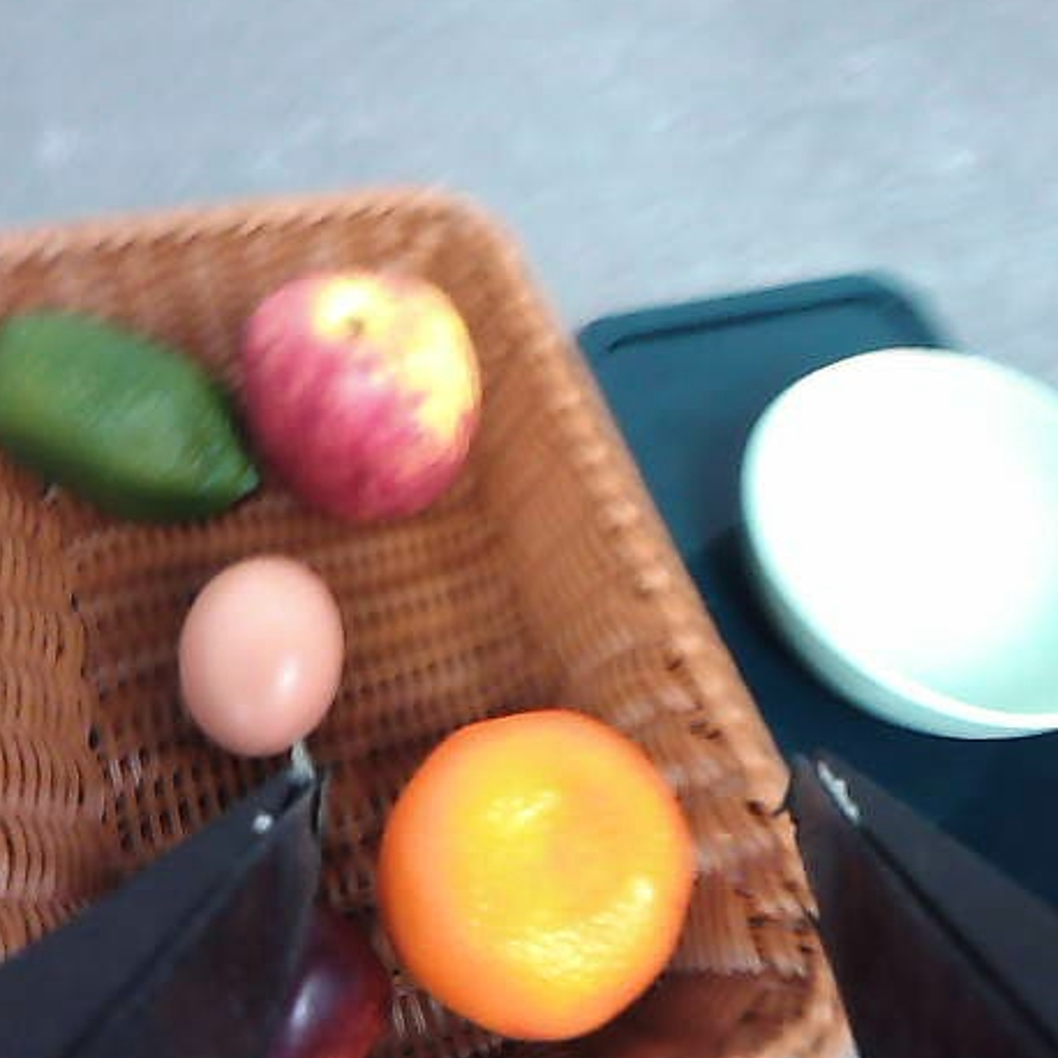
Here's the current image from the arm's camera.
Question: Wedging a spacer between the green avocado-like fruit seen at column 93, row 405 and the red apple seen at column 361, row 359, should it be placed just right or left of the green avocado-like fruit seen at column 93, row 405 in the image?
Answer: right

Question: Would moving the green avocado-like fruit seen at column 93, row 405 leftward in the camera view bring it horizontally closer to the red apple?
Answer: no

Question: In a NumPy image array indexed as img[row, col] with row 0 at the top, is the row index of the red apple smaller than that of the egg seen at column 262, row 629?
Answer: yes

